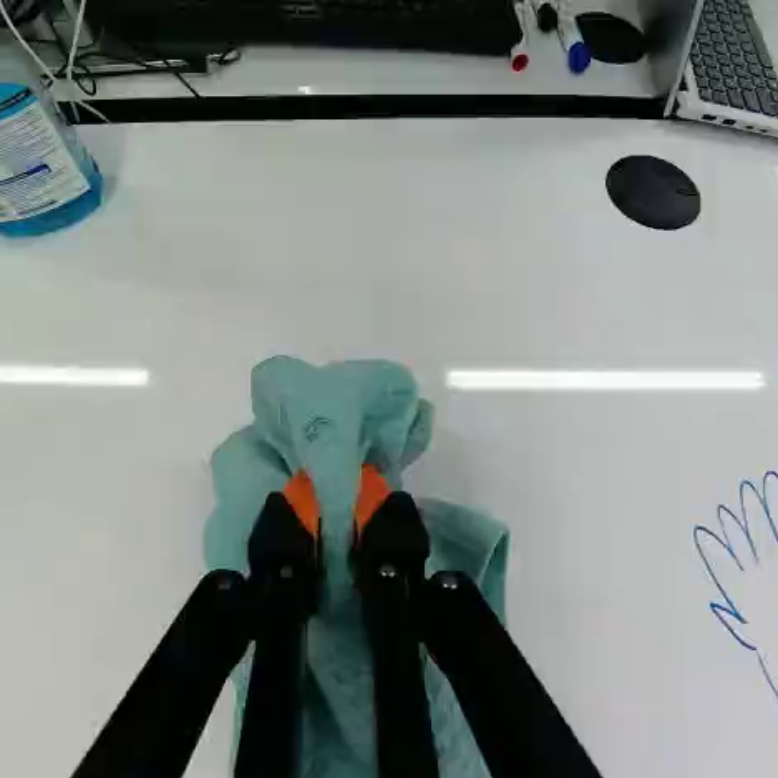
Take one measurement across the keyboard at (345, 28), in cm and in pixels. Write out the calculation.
True size ≈ 42.6 cm
Edge pixels: (98, 28), (520, 28)
Size in pixels = 520 − 98 = 422 px
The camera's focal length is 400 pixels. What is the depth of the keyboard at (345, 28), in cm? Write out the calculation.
Depth = focal length × true size / size in pixels = 400 × 42.6 / 422 = 40.4 cm
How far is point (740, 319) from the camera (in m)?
0.327
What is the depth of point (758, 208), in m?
0.362
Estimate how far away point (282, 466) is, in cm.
17.4
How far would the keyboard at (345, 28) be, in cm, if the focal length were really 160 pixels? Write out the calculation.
Depth = focal length × true size / size in pixels = 160 × 42.6 / 422 = 16.2 cm
